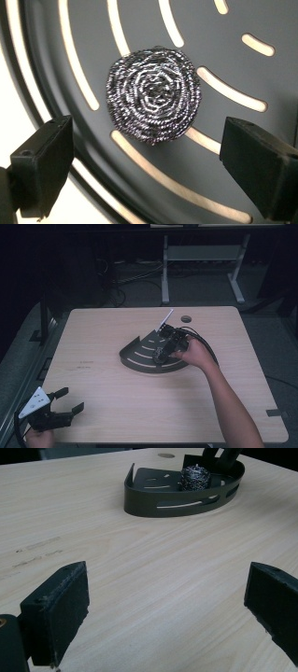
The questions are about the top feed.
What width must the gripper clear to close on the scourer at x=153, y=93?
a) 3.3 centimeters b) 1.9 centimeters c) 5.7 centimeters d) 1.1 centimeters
c
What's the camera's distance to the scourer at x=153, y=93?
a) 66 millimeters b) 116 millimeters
b
